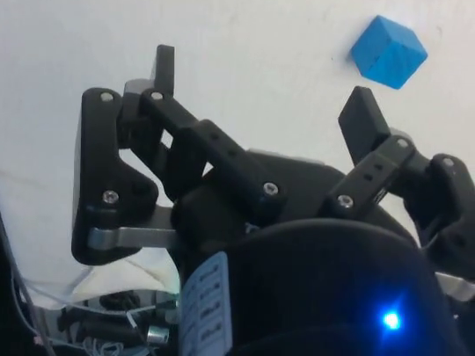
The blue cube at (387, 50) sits 54.7 cm from the camera.
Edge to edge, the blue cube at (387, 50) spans 6.9 cm.
